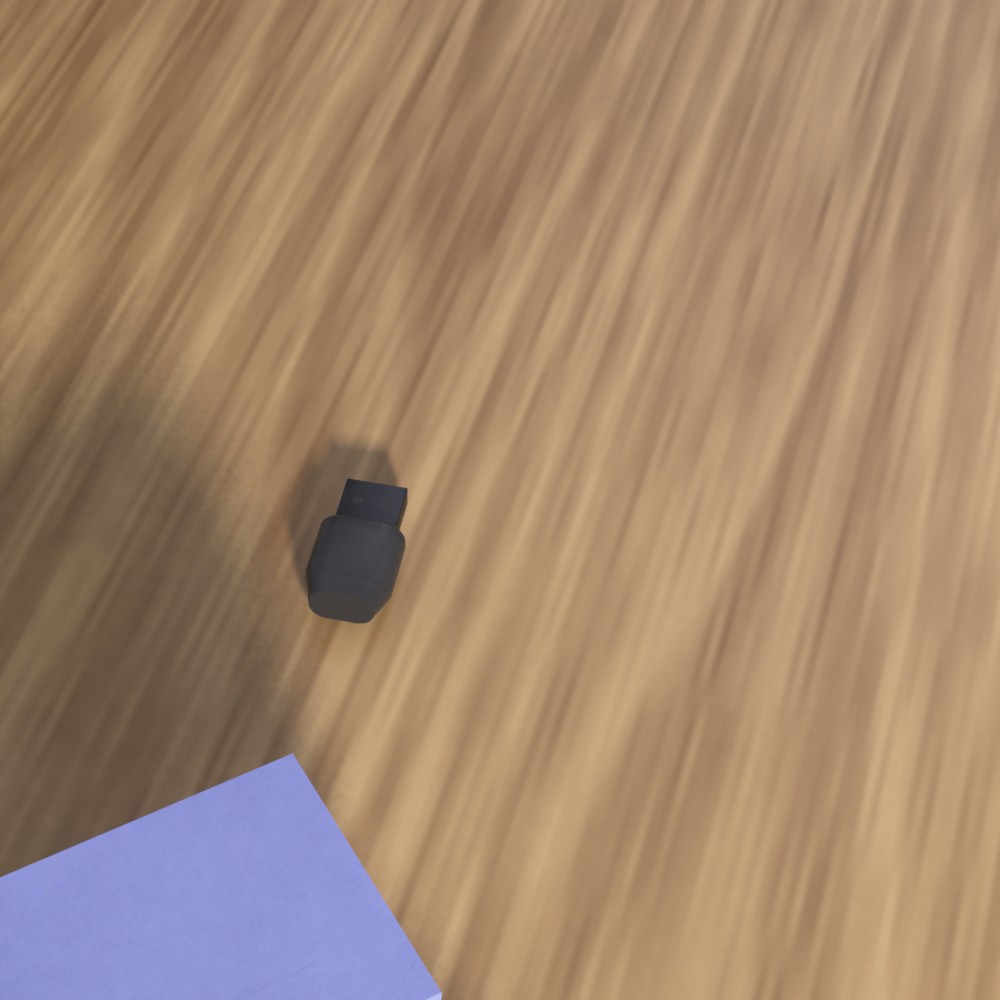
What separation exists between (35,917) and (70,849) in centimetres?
1.2

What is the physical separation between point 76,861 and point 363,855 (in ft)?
0.278

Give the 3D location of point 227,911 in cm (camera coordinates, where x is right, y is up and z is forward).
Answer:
(-3.8, -5.7, 33.5)

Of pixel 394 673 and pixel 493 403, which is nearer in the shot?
pixel 394 673

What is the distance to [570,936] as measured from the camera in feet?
1.332

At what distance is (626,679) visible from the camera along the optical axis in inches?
17.48

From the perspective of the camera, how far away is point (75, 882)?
1.108 ft

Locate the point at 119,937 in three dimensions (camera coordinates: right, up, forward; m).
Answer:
(-0.052, -0.060, 0.332)

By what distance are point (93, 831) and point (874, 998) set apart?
136mm

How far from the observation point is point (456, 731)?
0.435 metres

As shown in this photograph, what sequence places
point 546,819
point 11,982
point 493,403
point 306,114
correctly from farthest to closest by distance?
point 306,114, point 493,403, point 546,819, point 11,982

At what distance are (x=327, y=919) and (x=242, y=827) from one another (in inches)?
0.78

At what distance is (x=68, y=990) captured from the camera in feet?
1.070

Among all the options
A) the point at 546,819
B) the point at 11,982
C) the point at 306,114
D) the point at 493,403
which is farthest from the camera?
the point at 306,114

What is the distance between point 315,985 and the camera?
0.328 meters

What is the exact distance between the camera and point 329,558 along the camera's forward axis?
0.448 m

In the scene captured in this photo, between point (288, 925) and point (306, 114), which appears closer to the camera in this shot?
point (288, 925)

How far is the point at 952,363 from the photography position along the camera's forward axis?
503 mm

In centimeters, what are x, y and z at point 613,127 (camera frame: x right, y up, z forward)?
(2.6, 8.6, 55.3)

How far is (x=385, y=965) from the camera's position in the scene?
13.00 inches

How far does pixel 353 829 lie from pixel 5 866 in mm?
60

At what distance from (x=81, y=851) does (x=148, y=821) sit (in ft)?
0.034

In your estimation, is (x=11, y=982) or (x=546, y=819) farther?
(x=546, y=819)
